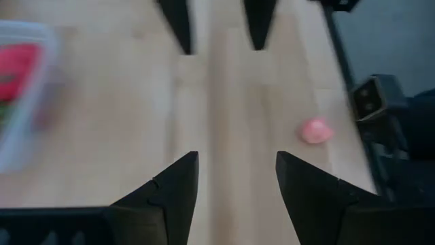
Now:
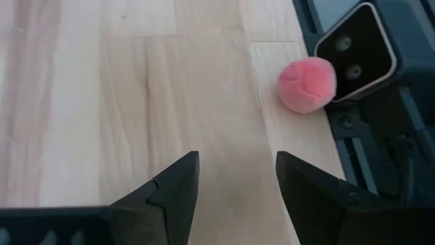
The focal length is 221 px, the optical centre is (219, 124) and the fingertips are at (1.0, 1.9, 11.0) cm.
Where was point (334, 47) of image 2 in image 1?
[360, 94]
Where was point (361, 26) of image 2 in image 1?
[372, 86]
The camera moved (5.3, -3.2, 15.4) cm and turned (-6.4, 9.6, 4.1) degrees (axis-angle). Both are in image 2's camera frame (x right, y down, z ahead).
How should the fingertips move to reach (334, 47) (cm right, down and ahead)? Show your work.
In image 1: (360, 94)
Lens distortion: small, but the parallax is too slight for a reliable depth
Estimated depth: about 12.9 cm
Right of the camera = (x - centre x) * depth / focal length = (334 - 219) * 12.9 / 221 = 6.7 cm
Down from the camera = (y - centre y) * depth / focal length = (47 - 124) * 12.9 / 221 = -4.5 cm
From the fingertips = (right, down, depth) - fingertips = (6.7, -4.5, 12.9) - (1.0, 1.9, 11.0) = (5.7, -6.4, 1.9) cm
Between the fingers? no
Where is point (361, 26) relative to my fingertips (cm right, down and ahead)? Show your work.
In image 1: (372, 86)
Lens distortion: small
With the camera's turn undone = (372, 86) rotated by (6.4, -9.6, -4.1) degrees = (322, 56)
Disparity in x = 322 - 361 = -39 px
Pixels from centre = 322 - 219 = 103 px
Depth = (focal length * move right - pixels from centre * move ahead) / disparity = (221 * 5.3 - 103 * 15.4) / (-39) = (1171.3 - 1586.2) / (-39) = -414.9 / (-39) = 10.6 cm
Right of the camera: about 7.0 cm
Down from the camera: about -4.7 cm
From the fingertips = (right, down, depth) - fingertips = (7.0, -4.7, 10.6) - (1.0, 1.9, 11.0) = (6.0, -6.6, -0.4) cm
Between the fingers? no
